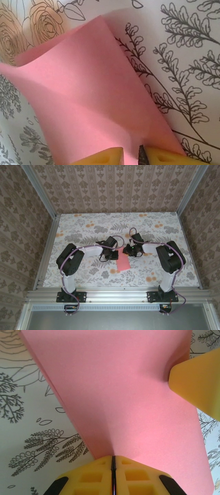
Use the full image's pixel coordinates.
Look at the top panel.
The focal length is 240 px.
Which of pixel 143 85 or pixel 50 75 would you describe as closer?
pixel 143 85

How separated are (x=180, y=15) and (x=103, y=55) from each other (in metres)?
0.029

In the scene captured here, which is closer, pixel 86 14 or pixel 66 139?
pixel 86 14

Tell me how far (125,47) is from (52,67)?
32 millimetres

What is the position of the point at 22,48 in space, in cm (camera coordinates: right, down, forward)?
(-4.6, -1.8, 13.2)

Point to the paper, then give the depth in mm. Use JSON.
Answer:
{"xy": [86, 96], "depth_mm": 94}

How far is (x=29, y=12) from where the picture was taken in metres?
0.115

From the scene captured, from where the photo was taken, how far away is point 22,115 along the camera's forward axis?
0.533ft

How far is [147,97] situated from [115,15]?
0.096ft

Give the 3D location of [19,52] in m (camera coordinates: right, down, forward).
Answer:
(-0.049, -0.016, 0.135)

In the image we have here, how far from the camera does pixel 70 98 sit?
101 millimetres

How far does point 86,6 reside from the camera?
0.288ft

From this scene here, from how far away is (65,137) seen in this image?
12.2cm

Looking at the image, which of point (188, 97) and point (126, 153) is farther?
point (126, 153)

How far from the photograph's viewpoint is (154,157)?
79 millimetres

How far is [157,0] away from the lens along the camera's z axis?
6.7 centimetres

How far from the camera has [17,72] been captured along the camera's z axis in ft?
0.373

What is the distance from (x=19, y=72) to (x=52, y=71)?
2.2 cm
